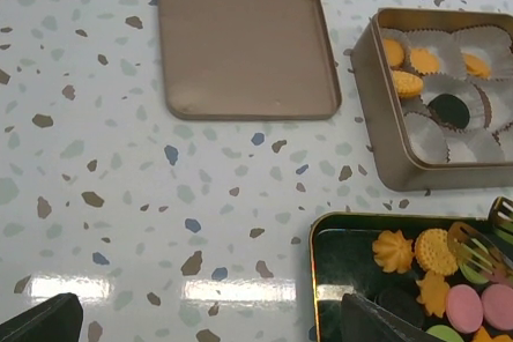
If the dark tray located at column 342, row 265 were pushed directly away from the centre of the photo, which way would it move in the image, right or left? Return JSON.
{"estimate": "right"}
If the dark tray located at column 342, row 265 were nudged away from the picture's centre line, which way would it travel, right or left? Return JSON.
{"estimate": "right"}
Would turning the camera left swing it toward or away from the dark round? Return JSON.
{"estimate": "away from"}
